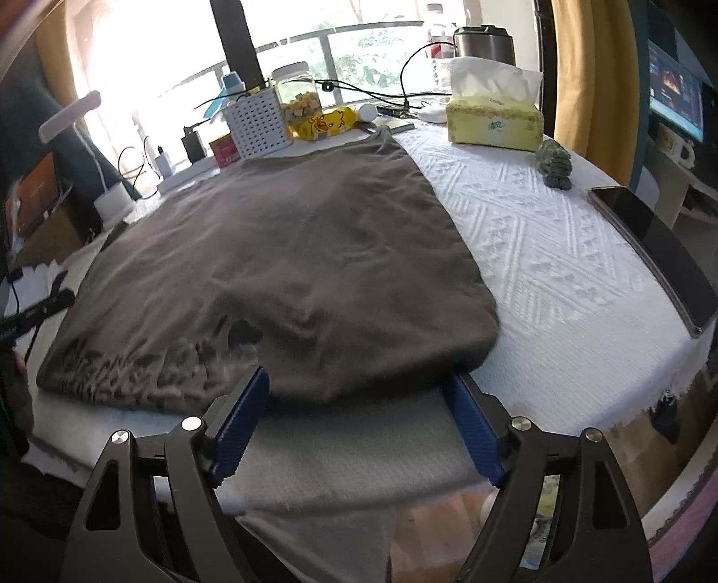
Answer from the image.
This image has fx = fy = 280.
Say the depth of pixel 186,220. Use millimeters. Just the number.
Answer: 291
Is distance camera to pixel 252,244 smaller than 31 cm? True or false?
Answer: true
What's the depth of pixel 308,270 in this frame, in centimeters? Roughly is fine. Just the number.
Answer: 17
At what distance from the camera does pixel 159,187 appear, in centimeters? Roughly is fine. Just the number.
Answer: 46
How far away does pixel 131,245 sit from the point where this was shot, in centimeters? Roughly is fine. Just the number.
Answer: 31
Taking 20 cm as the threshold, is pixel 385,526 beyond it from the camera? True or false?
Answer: false
